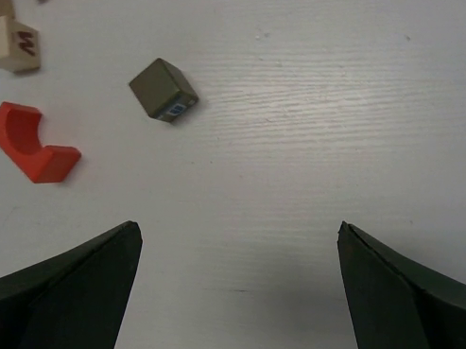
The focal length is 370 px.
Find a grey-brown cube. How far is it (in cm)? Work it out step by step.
Position in the image: (163, 90)
Edges: (145, 68), (180, 115)
Size in pixels = √((180 - 145)² + (115 - 68)²) = 59 px
True size ≈ 3.8 cm
Depth = focal length × true size / size in pixels = 370 × 3.8 / 59 = 23.8 cm
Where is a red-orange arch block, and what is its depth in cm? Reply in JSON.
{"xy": [31, 144], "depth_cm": 28.9}
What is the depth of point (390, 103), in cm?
23.1
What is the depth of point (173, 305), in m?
0.275
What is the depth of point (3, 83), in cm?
30.5
